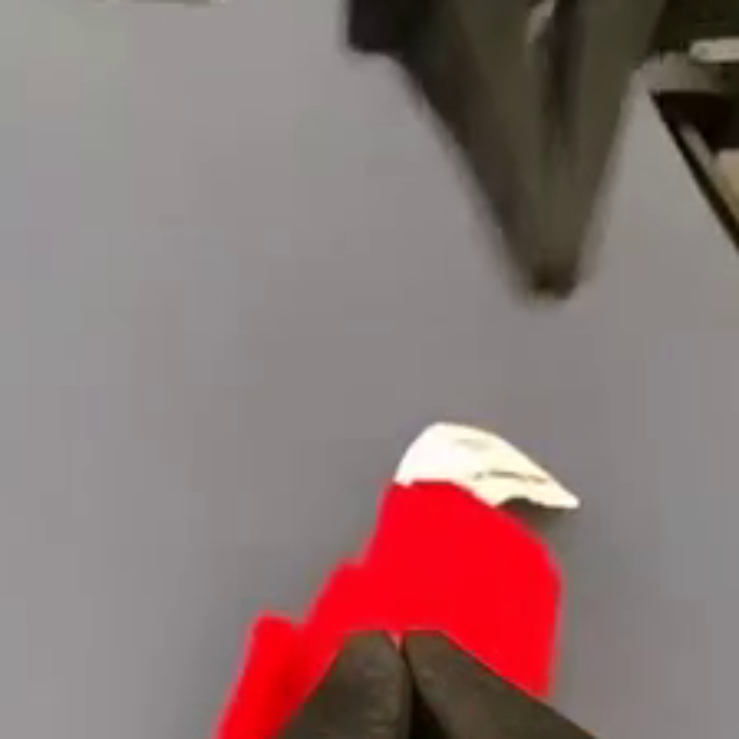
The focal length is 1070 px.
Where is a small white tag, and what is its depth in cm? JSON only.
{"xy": [463, 453], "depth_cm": 27.1}
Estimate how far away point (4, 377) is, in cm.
29.7
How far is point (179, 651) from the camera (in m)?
0.252
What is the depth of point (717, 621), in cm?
26.6
